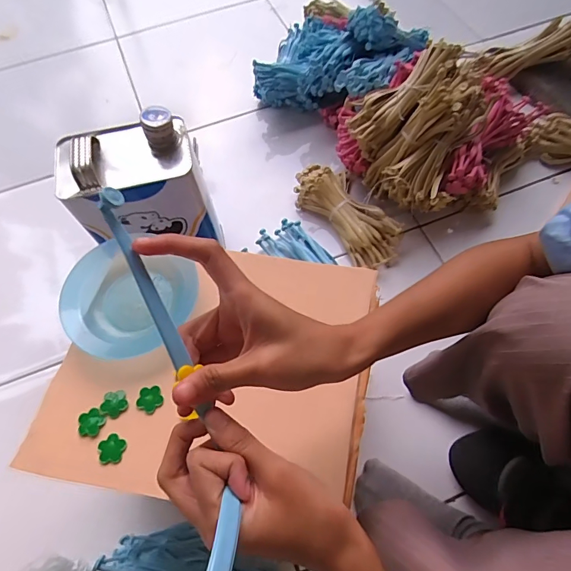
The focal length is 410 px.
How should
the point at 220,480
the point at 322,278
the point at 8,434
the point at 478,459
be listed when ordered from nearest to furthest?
1. the point at 220,480
2. the point at 322,278
3. the point at 478,459
4. the point at 8,434

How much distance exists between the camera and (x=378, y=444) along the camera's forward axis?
1.889 ft

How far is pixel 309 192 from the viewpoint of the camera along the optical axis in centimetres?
69.8

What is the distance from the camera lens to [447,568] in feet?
0.81

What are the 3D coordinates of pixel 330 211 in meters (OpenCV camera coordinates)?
(0.077, -0.128, 0.707)

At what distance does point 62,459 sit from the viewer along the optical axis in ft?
1.15

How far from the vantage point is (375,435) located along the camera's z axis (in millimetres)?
582

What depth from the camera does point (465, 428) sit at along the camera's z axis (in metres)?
0.57

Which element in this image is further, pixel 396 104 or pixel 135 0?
pixel 135 0

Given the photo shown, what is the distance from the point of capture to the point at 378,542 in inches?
12.49

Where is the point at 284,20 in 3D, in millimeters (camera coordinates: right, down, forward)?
(-1, -633, 989)

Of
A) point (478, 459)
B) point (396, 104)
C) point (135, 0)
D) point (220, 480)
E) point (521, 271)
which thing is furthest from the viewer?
point (135, 0)

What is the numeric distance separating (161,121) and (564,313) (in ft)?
1.50

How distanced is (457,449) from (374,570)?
371 mm

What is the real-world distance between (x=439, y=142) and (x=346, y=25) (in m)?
0.30

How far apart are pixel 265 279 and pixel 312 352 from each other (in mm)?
180

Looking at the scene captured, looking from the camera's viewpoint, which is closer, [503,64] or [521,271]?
[521,271]

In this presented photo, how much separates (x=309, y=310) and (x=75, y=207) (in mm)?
317

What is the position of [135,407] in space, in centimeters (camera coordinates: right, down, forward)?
(-13.4, 10.9, 37.1)

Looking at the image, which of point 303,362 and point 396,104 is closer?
point 303,362

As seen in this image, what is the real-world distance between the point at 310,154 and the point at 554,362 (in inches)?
28.86

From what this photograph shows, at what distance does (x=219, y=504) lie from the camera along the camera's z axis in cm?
21.7

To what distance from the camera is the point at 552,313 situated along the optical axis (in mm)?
257
